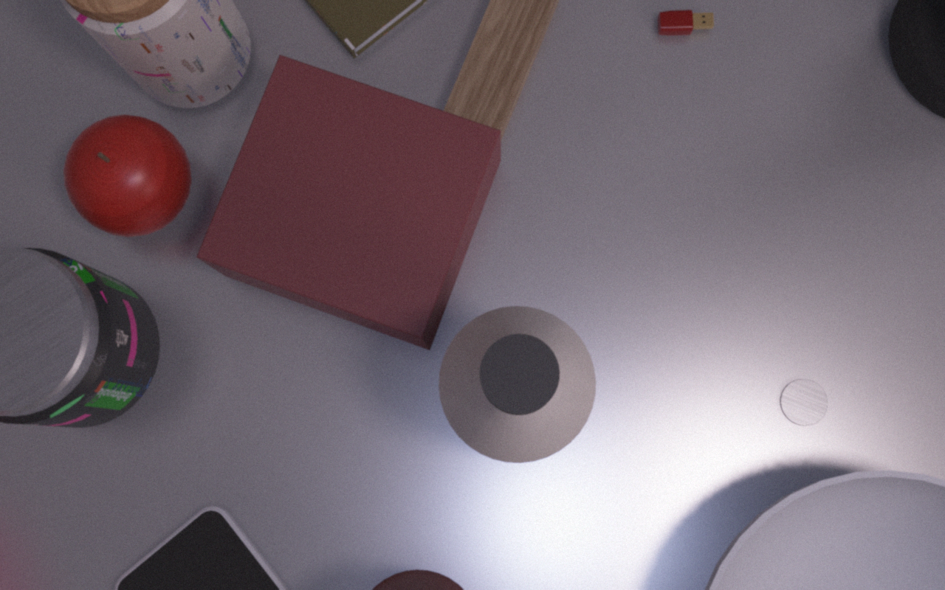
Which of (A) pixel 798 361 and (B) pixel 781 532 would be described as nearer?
(B) pixel 781 532

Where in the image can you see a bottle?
[517,384]

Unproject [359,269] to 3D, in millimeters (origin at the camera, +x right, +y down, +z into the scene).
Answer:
(-57, -13, 518)

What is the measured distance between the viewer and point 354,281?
0.517 m

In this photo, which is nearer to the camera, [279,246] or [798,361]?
[279,246]

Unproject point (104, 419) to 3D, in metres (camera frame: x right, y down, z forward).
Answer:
(-0.197, 0.067, 0.550)

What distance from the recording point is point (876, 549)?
536mm

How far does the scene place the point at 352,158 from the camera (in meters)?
0.527

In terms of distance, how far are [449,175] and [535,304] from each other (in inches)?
3.69

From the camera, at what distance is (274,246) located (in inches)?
20.49

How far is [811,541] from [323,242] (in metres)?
0.297

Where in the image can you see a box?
(353,201)

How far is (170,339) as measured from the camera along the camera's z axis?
1.879 feet

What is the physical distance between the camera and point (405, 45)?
59.6 centimetres

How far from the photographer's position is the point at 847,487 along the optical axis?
1.653 ft

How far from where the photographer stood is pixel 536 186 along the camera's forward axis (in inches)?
22.86

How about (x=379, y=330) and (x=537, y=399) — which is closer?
(x=537, y=399)

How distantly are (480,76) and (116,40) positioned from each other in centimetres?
19.2

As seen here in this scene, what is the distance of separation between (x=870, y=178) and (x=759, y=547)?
8.51 inches
